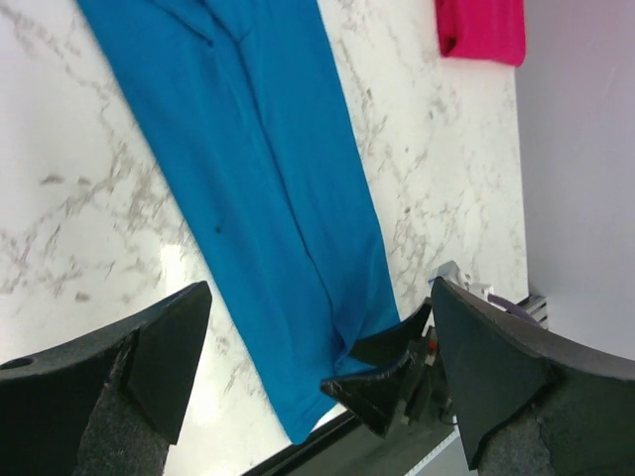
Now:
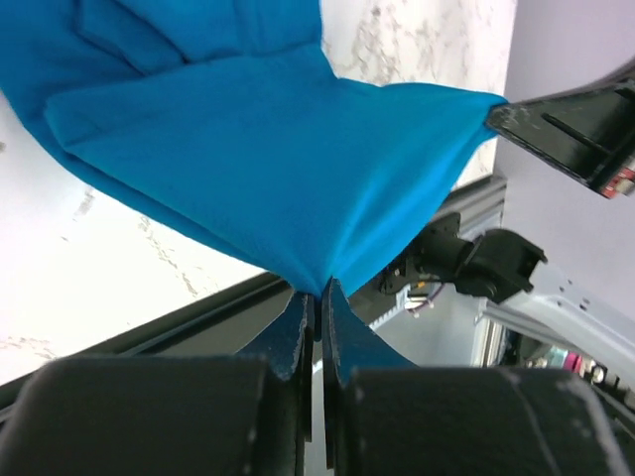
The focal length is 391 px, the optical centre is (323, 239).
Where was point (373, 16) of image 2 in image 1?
[405, 214]
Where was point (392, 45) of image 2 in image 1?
[422, 227]
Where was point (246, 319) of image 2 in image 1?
[330, 453]
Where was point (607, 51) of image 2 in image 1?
[606, 192]
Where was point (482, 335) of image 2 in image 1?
hidden
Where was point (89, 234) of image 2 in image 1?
[232, 401]
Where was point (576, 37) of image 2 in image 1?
[577, 182]
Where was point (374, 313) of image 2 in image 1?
[433, 441]
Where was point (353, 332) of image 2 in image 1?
on the gripper
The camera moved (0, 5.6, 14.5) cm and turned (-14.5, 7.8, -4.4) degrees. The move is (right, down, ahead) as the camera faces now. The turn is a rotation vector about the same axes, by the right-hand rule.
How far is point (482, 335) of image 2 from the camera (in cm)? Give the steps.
In image 1: hidden, so can't triangulate
Estimated depth ≈ 89.5 cm
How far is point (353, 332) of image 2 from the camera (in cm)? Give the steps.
In image 1: it moves with the camera, so can't triangulate
Estimated depth ≈ 9.3 cm
